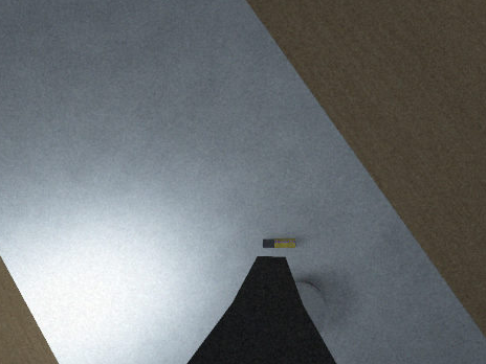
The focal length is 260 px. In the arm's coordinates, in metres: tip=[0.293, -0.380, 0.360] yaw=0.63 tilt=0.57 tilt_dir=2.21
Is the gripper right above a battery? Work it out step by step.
Battery: at (279, 243)
Spot straight below the gripper: (279, 242)
Gap right in the picture ≈ 0.000 m
Gap up in the picture ≈ -0.001 m
Picture right, in the arm's axes = (cos(yaw), sin(yaw)) = (cos(0.63), sin(0.63)) = (0.808, 0.589)
Picture up, in the arm's axes = (-sin(yaw), cos(yaw)) = (-0.589, 0.808)
Move = gap right × picture right + gap up × picture up = 0.000 × (0.808, 0.589) + (-0.001) × (-0.589, 0.808) = (0.001, -0.001) m
Goal = tip + move = (0.293, -0.380) + (0.001, -0.001) = (0.294, -0.381) m
Distance to move = √(0.001² + (-0.001)²) = 0.001 m
Lined up (within 0.02 m)? 0.001 < 0.02, so yes
